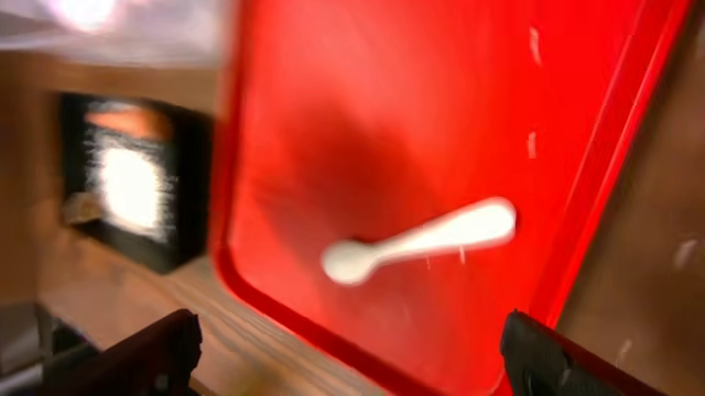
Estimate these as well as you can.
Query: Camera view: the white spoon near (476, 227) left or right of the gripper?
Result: Right.
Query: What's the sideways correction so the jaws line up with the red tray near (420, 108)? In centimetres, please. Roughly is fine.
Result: Right by 5 cm.
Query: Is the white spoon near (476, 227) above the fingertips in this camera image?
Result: Yes.
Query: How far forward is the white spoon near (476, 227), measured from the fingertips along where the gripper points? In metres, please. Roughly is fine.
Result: 0.13 m.
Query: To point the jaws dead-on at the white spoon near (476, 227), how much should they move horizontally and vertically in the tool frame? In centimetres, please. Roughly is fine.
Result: Right by 8 cm / down by 4 cm.
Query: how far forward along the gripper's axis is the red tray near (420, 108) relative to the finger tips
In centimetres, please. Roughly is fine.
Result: 17 cm.
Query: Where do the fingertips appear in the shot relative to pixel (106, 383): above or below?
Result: Above.
